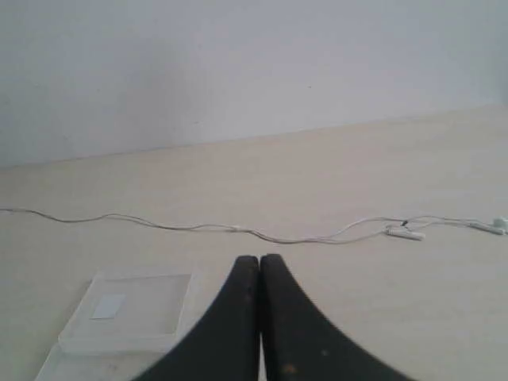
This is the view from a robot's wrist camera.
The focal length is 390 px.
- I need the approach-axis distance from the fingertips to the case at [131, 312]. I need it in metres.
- About 0.216 metres.
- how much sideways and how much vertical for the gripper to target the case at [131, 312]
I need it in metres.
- Left by 0.118 metres and down by 0.188 metres.
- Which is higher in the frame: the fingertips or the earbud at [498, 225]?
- The earbud at [498, 225].
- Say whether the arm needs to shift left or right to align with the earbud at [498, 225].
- Right.
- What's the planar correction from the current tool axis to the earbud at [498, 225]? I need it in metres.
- Right by 0.266 metres and down by 0.125 metres.
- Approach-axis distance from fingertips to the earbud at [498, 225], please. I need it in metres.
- About 0.276 metres.
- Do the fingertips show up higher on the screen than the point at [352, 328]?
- Yes.
